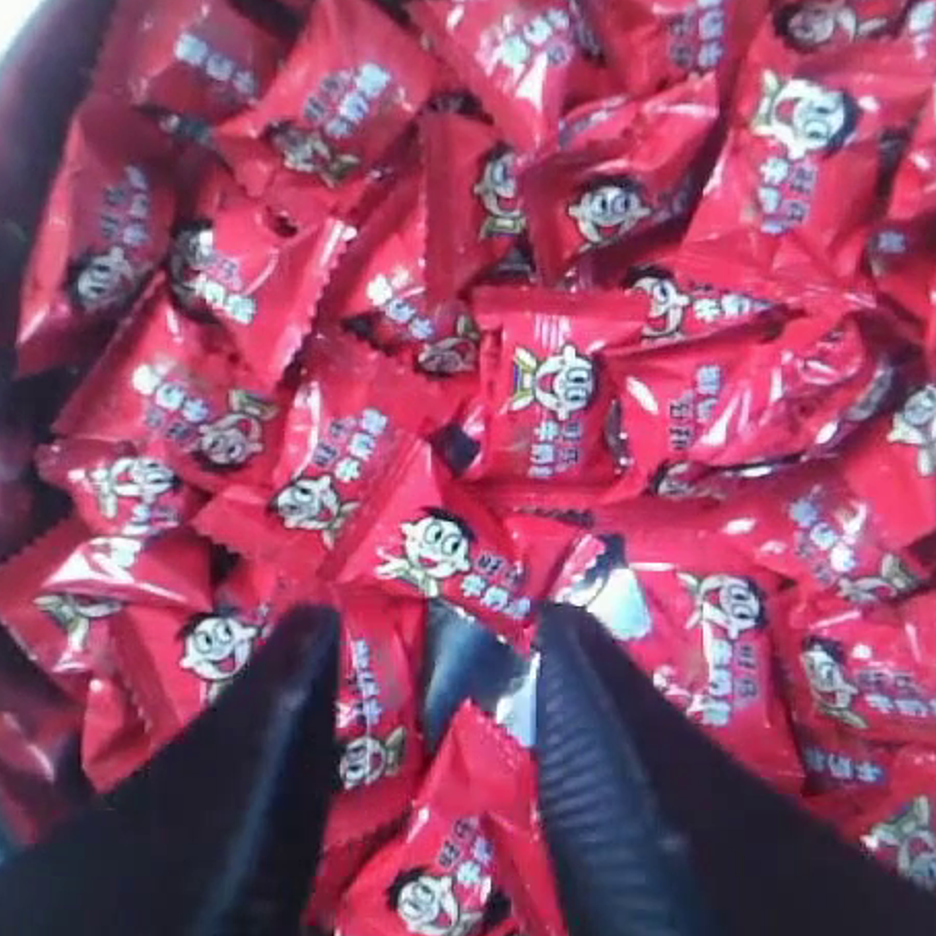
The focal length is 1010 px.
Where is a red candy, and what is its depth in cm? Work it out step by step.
Position in the image: (102, 242)
Edges: (64, 364), (139, 117)
Apparent span = √((139 - 64)² + (364 - 117)²) = 258 px
Actual span ≈ 4.2 cm
Distance = focal length · actual span / apparent span = 1010 · 4.2 / 258 = 16.4 cm
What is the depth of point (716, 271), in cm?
16.3
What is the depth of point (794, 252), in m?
0.16
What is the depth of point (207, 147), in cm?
17.6
